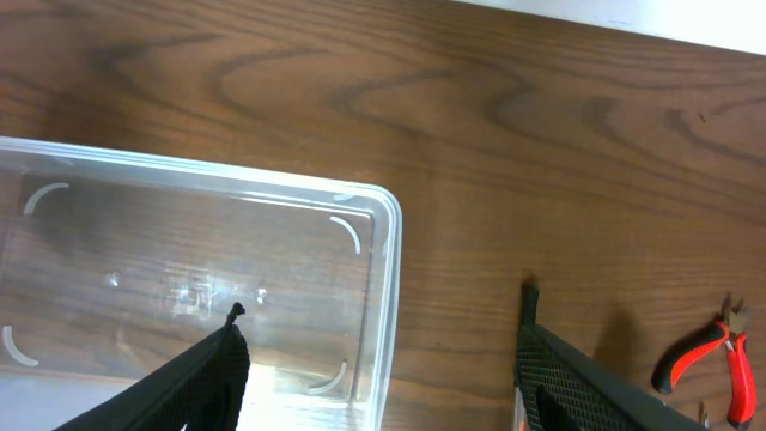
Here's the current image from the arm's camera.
the container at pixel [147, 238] lateral offset from jaws ... 0.19 meters to the left.
the container forward offset from the fingertips along the approach axis ... 0.21 meters.
